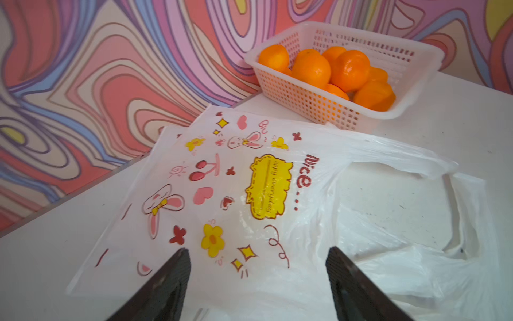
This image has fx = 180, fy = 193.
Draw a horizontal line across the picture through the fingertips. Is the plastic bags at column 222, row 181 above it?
yes
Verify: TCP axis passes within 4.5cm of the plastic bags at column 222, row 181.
no
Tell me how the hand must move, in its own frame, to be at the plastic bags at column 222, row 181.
5.6cm to the left; 7.4cm down; 17.9cm forward
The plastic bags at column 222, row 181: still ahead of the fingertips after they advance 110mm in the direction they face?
yes
